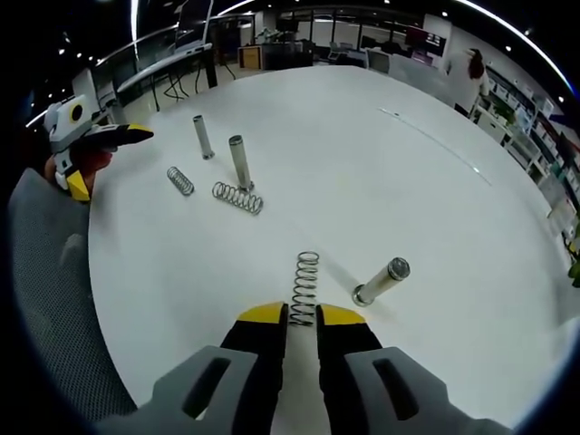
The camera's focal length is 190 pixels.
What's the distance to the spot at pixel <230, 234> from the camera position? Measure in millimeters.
roughly 156mm
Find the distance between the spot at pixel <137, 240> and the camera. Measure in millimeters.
roughly 147mm
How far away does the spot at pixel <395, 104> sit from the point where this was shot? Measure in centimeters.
roughly 38.2cm
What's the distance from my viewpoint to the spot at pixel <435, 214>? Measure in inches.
roughly 6.9in
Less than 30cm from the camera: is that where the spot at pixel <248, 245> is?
yes
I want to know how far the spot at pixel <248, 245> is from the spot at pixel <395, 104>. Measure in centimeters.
roughly 49.1cm
